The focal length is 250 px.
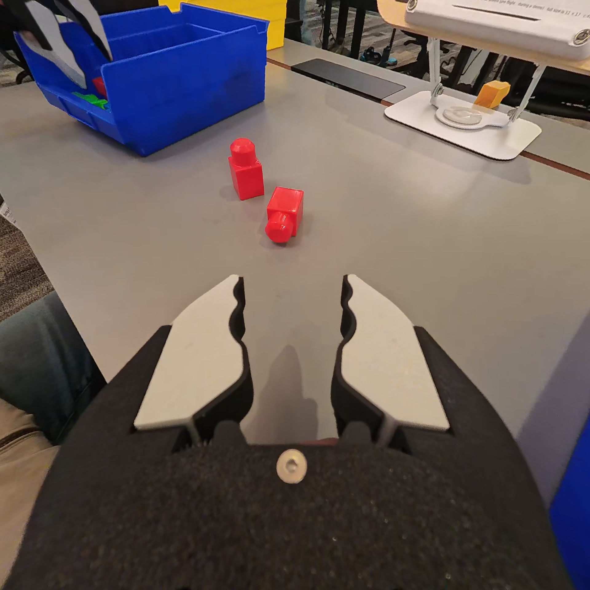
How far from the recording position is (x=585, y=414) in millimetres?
177

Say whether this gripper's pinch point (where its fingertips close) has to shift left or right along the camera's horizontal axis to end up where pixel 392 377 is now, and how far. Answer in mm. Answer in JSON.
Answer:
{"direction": "right", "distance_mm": 29}

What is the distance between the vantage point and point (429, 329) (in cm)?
21.3

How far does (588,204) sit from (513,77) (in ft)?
4.91

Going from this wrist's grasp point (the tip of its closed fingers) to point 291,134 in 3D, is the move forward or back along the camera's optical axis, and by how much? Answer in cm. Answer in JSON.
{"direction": "forward", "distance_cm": 25.8}

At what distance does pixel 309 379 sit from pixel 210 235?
18.6cm

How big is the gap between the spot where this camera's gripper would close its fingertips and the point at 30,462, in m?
0.31

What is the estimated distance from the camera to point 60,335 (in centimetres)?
35.8

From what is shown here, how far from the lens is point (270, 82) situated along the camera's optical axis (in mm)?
524

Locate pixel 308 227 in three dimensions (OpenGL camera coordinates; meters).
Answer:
(0.015, 0.076, -0.281)

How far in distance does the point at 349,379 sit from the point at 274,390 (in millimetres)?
125

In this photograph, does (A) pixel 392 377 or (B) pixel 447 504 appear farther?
(A) pixel 392 377

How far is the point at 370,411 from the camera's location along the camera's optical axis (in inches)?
2.55

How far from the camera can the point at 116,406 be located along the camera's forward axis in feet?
0.21

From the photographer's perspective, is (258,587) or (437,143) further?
(437,143)

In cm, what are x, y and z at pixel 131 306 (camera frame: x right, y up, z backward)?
(-14.5, -1.0, -22.1)

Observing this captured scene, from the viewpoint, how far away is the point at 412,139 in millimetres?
398

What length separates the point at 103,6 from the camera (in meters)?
0.54

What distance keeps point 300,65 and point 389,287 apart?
64.9 cm

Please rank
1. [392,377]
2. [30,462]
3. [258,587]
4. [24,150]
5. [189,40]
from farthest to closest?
[189,40] → [24,150] → [30,462] → [392,377] → [258,587]

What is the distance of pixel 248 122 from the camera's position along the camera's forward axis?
1.381ft

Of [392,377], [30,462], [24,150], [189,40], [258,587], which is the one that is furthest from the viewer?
[189,40]

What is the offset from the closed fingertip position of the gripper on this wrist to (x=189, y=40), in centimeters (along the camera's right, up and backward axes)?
(-20.6, 49.0, -34.1)

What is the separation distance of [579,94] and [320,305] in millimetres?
1929

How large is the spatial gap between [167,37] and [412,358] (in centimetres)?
67.8

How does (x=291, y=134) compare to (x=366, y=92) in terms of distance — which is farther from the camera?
(x=366, y=92)

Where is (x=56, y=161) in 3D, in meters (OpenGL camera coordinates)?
(-0.334, 0.187, -0.347)
